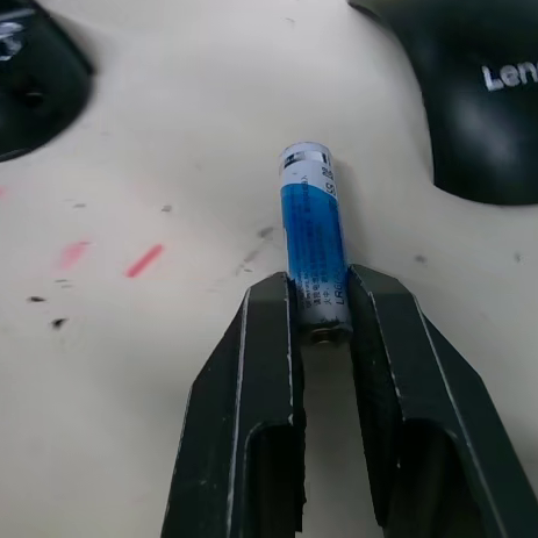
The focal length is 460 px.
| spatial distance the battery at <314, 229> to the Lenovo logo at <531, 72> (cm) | 7.2 |
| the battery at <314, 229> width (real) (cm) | 1.3 |
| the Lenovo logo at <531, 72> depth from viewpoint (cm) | 11.5 |
